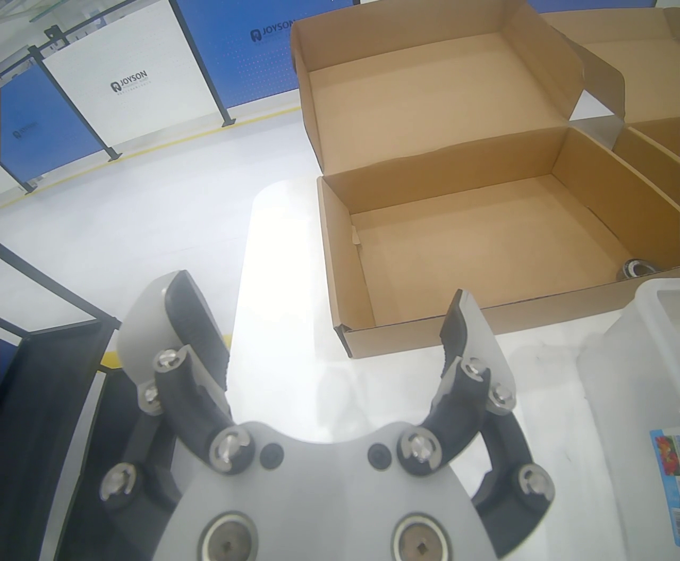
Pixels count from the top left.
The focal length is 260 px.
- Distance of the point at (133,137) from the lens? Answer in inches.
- 108.8 in
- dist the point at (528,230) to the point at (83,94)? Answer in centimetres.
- 383.2 cm
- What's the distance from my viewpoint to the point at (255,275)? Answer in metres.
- 0.337 m
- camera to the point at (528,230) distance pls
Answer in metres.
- 0.288 m
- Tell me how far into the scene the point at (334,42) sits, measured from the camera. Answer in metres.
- 0.358 m
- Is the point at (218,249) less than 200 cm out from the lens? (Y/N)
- Y
